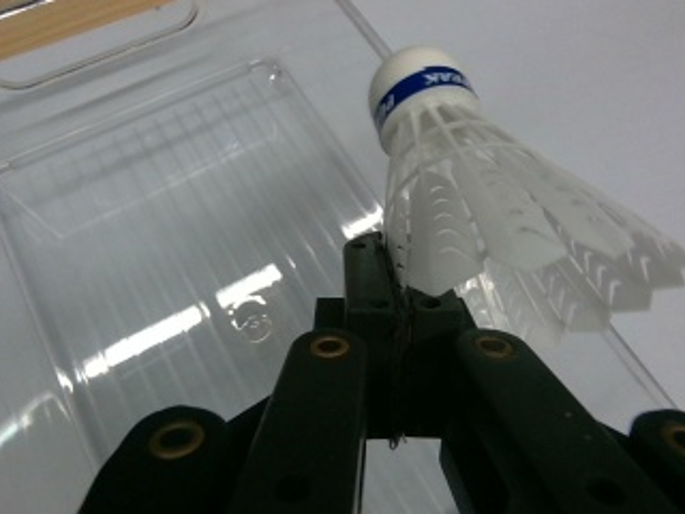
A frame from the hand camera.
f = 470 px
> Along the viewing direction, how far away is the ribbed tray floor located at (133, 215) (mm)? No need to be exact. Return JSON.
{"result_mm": 209}
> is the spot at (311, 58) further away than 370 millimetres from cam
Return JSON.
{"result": false}
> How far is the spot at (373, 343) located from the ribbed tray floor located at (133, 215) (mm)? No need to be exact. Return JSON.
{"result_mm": 164}
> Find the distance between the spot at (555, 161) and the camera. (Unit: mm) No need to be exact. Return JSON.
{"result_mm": 232}
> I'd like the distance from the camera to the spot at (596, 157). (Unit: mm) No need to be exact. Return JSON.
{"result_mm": 234}
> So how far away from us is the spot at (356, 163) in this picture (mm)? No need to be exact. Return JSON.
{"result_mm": 224}
